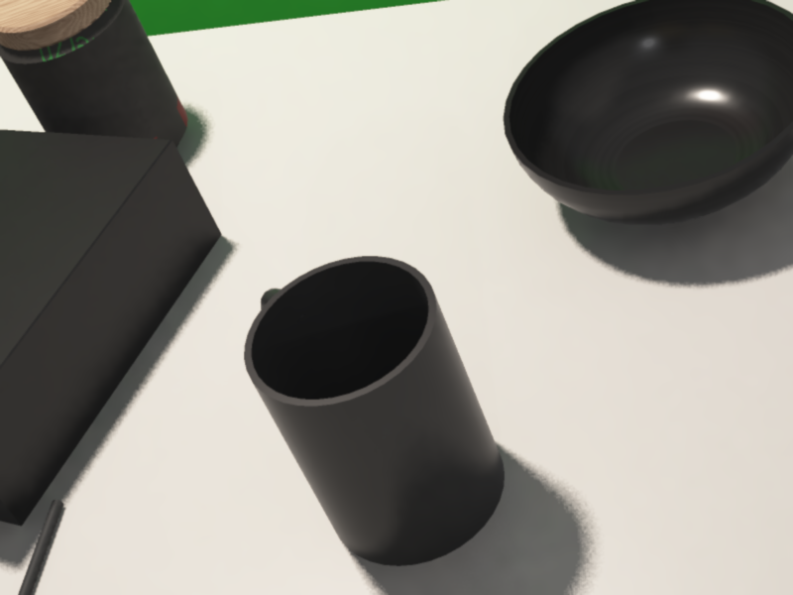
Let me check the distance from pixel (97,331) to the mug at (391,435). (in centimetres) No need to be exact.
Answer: Close to 22 cm.
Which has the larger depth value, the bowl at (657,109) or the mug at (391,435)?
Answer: The more distant is the bowl.
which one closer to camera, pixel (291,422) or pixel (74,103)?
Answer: Pixel (291,422) is in front.
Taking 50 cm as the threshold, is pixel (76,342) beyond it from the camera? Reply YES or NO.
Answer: YES
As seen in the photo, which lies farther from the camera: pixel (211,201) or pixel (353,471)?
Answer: Pixel (211,201) is deeper.
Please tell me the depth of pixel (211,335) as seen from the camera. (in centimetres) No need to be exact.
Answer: I'd say 73 cm.
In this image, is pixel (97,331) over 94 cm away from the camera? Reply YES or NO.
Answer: NO
